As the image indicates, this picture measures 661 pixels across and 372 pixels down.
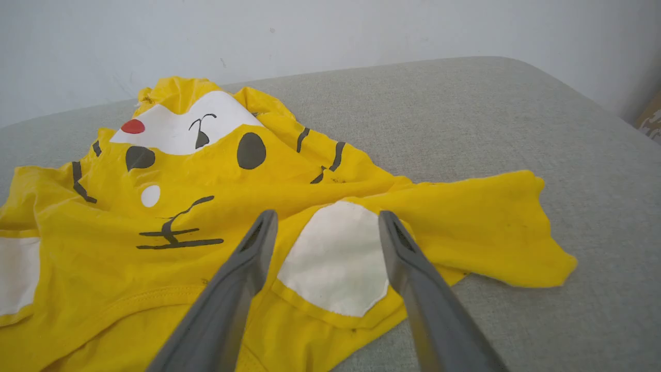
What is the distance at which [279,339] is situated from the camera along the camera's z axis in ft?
0.43

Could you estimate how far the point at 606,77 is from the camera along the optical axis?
56.8 centimetres

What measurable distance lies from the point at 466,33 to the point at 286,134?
0.50 meters

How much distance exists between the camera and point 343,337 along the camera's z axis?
13.8 centimetres

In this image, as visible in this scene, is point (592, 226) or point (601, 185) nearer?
point (592, 226)

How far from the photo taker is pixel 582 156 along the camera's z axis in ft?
0.69

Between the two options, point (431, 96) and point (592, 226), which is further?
point (431, 96)

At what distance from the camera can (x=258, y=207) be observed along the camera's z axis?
174 mm

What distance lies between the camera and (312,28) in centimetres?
50.7

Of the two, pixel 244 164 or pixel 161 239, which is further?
pixel 244 164

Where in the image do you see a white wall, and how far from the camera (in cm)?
[310,31], 51.1 cm

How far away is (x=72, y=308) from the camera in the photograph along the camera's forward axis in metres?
0.16

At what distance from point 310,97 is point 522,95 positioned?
0.25 meters

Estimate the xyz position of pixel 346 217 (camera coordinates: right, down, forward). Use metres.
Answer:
(0.011, 0.019, 0.151)

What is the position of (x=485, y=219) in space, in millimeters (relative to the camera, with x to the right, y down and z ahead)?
(94, 21, 152)

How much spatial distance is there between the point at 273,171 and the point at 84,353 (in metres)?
0.16

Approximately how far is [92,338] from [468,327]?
0.21m

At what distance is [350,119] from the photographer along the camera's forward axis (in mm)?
273
